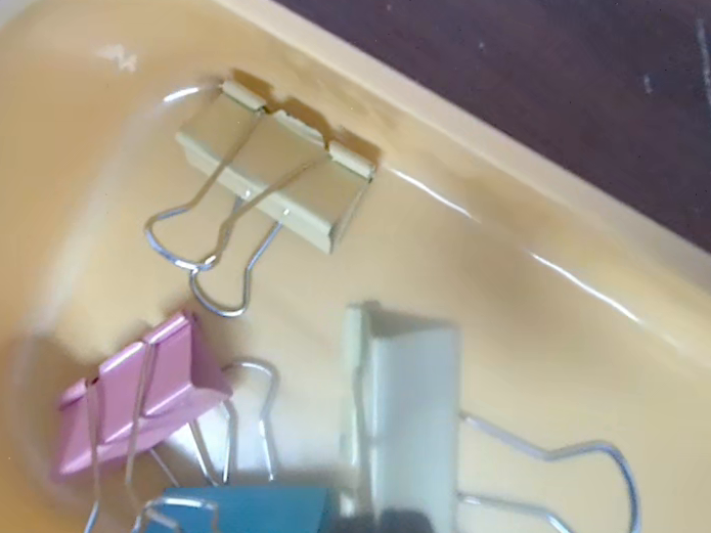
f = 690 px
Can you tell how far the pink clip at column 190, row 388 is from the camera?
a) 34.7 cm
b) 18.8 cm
b

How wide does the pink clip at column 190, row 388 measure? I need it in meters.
0.028 m.

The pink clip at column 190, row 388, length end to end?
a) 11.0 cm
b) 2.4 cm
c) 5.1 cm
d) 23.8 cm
c

